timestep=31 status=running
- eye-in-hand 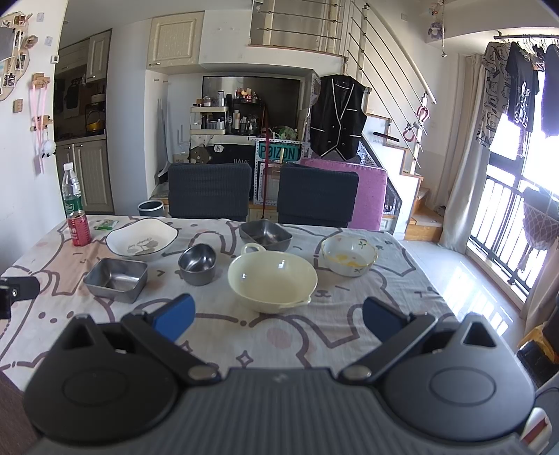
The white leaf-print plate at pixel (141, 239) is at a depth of 0.66 m.
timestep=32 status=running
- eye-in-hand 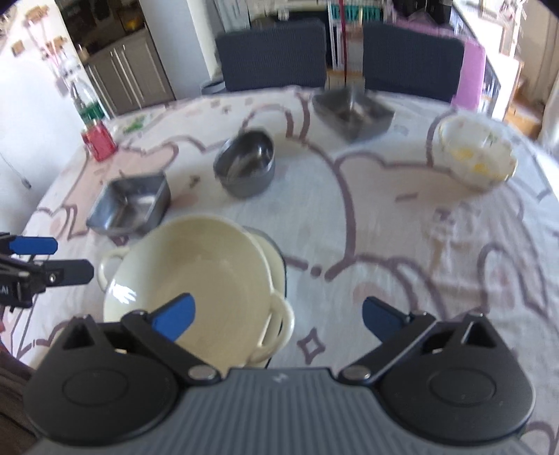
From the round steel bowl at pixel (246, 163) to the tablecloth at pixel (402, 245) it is 0.26 m.
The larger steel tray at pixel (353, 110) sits 0.47 m from the camera.
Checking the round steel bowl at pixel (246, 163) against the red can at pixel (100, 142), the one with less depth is the round steel bowl.
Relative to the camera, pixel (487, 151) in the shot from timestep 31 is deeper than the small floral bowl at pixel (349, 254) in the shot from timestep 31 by 1.36 m.
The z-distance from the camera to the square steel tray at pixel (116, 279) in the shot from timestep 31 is 0.49 m.
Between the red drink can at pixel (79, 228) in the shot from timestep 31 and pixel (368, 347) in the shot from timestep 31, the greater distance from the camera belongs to the red drink can at pixel (79, 228) in the shot from timestep 31.
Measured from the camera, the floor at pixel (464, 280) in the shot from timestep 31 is 1.95 m away.
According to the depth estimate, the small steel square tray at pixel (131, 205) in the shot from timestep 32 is 0.40 m from the camera.
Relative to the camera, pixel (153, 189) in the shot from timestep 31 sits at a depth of 2.33 m.
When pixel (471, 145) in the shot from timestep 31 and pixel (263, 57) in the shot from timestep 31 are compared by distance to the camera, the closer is pixel (263, 57) in the shot from timestep 31.
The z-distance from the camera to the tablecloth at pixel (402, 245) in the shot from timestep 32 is 0.29 m.
